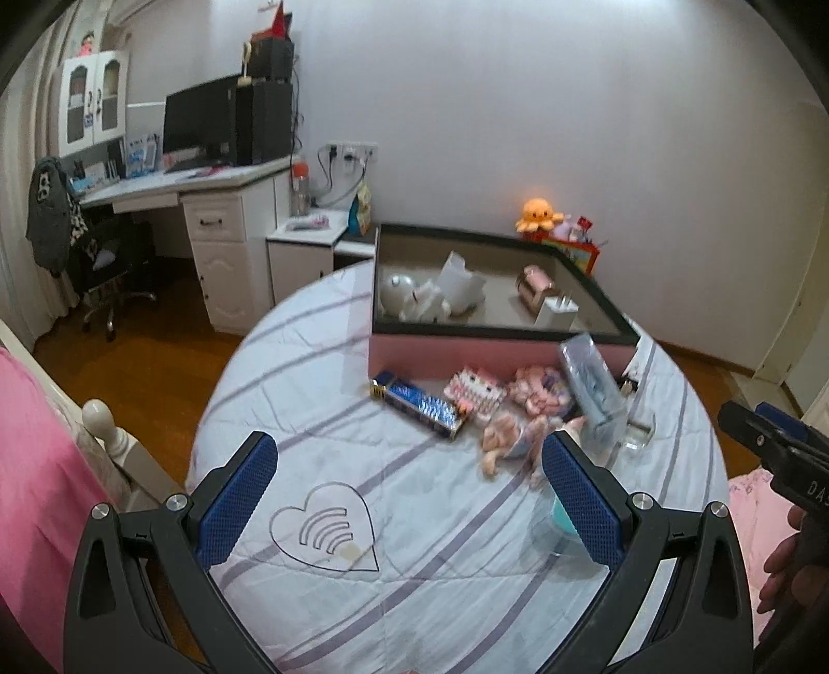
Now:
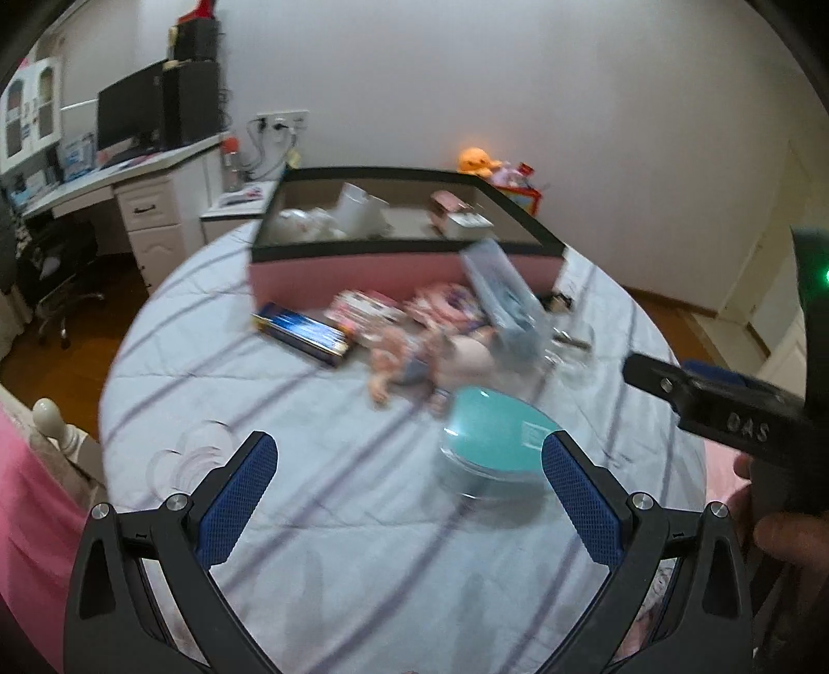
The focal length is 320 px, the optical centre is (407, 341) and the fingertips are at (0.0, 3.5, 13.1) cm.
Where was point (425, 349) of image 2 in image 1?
[530, 433]
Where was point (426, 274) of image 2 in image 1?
[526, 358]
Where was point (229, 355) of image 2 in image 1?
[347, 419]
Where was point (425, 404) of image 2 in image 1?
[526, 479]
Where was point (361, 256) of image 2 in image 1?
[475, 339]
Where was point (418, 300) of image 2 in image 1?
[520, 383]
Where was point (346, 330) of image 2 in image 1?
[461, 408]
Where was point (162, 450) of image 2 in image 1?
[286, 506]
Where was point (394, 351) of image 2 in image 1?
[503, 432]
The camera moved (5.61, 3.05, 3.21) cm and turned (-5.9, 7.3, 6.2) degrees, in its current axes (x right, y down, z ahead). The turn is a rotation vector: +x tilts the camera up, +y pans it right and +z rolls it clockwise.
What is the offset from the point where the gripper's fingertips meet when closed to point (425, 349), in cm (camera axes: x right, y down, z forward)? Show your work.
Match in image 1: (530, 433)
Lens distortion: too large to triangulate
Depth by eye ~ 19.2 cm
Right of the camera = (x - centre x) * depth / focal length = (425 - 407) * 19.2 / 320 = 1.1 cm
Down from the camera = (y - centre y) * depth / focal length = (349 - 341) * 19.2 / 320 = 0.5 cm
Offset = (right, down, depth) - fingertips = (1.1, 0.5, 19.2) - (0.0, 3.5, 13.1) = (1.1, -3.0, 6.1) cm
If I closed now, would that point be between the fingertips? no
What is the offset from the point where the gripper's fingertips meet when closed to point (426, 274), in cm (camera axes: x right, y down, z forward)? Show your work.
Match in image 1: (526, 358)
Lens distortion: too large to triangulate
Depth by eye ~ 25.2 cm
Right of the camera = (x - centre x) * depth / focal length = (426 - 407) * 25.2 / 320 = 1.5 cm
Down from the camera = (y - centre y) * depth / focal length = (274 - 341) * 25.2 / 320 = -5.3 cm
Offset = (right, down, depth) - fingertips = (1.5, -5.3, 25.2) - (0.0, 3.5, 13.1) = (1.5, -8.8, 12.1) cm
If I closed now, would that point be between the fingertips? no
